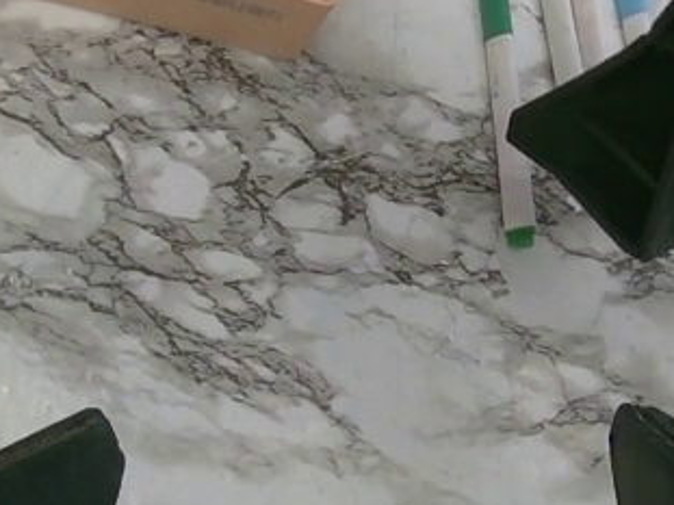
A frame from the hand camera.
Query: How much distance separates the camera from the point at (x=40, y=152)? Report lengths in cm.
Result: About 29.4 centimetres.
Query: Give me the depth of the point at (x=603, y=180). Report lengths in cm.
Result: Approximately 26.5 centimetres.
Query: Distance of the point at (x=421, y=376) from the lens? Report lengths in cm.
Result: Around 32.2 centimetres.
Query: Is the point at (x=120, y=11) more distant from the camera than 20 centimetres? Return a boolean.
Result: true
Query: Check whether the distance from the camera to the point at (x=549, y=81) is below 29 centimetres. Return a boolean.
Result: false
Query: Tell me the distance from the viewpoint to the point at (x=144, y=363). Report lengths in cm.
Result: About 28.7 centimetres.
